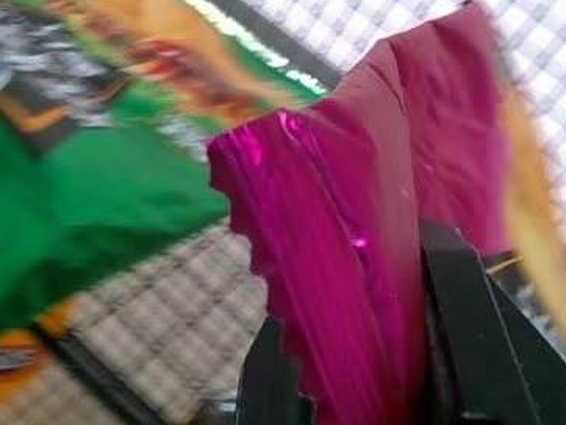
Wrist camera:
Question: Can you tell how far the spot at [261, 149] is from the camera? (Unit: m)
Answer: That's 0.060m.

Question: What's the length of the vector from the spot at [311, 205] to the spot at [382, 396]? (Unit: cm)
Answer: Close to 2.1cm.

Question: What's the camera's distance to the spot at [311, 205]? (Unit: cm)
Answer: 6.0cm or so.

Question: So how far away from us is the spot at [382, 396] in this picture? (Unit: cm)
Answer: About 6.3cm from the camera.

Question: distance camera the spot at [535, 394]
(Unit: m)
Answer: That's 0.061m.

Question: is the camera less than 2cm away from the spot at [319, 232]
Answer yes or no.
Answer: no

